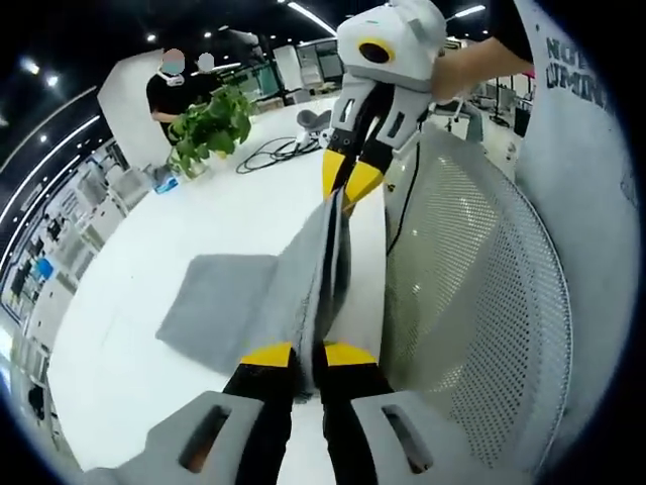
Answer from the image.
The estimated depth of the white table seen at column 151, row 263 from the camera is 43.3 cm.
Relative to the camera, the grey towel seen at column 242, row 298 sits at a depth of 30.2 cm.
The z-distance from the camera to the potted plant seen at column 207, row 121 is 55.4 cm.
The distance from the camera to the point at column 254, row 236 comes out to 39.8 cm.
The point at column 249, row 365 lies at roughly 8.0 cm from the camera.
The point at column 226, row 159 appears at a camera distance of 80.7 cm.
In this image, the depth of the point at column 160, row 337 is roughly 27.5 cm.
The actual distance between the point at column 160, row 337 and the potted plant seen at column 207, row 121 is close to 64.1 cm.
